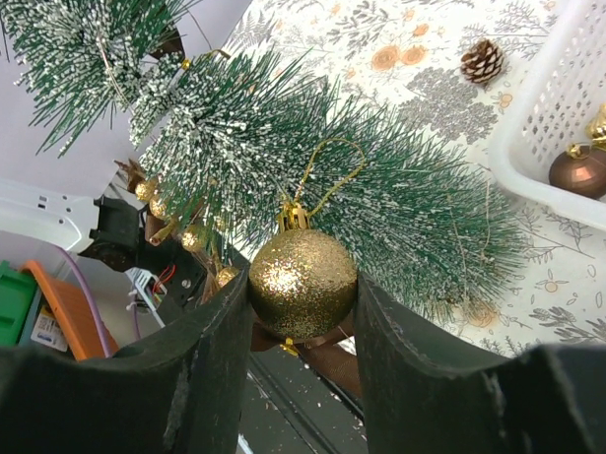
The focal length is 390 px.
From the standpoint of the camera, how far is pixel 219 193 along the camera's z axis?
160mm

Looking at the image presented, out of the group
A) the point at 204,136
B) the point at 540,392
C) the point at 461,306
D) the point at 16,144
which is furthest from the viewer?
the point at 16,144

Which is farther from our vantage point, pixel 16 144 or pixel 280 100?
pixel 16 144

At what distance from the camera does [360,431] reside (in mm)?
94

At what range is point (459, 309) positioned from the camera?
373 millimetres

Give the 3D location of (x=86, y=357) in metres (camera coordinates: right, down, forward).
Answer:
(-0.020, 0.012, 0.035)

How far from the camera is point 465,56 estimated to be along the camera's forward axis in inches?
16.57

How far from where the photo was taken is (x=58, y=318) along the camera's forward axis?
1.816ft

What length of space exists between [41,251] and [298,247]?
87.2 centimetres

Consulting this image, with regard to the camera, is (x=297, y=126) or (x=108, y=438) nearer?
(x=108, y=438)

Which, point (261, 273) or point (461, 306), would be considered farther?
point (461, 306)

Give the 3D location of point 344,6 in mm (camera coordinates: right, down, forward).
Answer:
(65, -346, 602)

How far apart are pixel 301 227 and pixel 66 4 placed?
11.4 cm

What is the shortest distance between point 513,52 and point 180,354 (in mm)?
489

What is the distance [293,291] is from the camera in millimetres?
119

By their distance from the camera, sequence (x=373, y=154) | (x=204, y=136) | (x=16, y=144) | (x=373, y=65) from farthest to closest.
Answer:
(x=16, y=144), (x=373, y=65), (x=373, y=154), (x=204, y=136)

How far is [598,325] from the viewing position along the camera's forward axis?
310 millimetres

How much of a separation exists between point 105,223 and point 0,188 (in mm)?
118

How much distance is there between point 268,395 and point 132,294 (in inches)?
13.17

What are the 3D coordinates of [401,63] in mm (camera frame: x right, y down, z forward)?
(130, -215, 506)

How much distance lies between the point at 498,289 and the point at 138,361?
1.247 feet

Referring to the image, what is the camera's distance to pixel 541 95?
0.991 ft

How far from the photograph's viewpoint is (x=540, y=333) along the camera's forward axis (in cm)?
33.0
